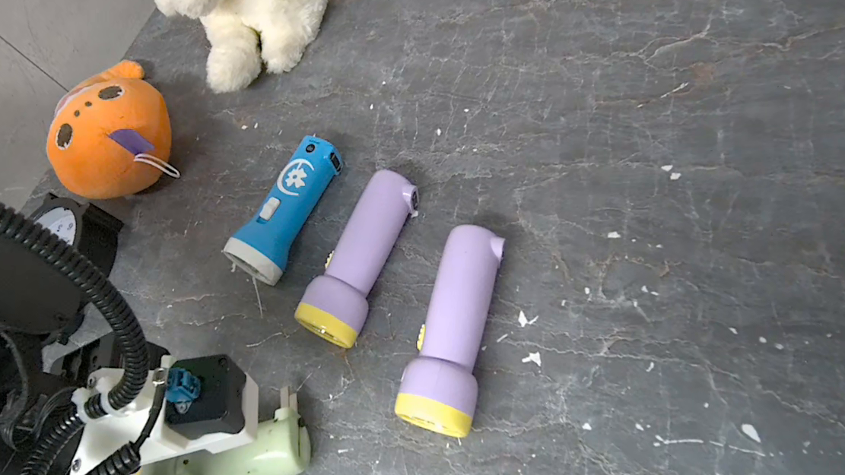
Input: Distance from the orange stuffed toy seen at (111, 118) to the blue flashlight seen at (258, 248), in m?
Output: 0.19
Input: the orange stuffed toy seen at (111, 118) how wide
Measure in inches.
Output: 4
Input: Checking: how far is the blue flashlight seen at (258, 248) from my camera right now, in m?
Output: 0.38
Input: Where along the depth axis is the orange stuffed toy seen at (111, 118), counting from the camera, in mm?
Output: 449
